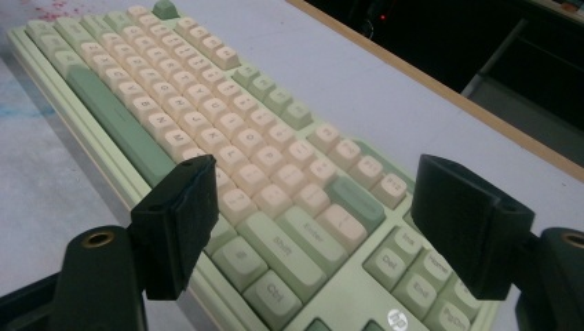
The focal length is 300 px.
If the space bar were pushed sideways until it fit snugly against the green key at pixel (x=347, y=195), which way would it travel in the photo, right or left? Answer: Right
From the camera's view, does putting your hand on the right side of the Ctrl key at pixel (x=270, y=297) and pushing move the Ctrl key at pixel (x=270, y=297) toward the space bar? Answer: Yes
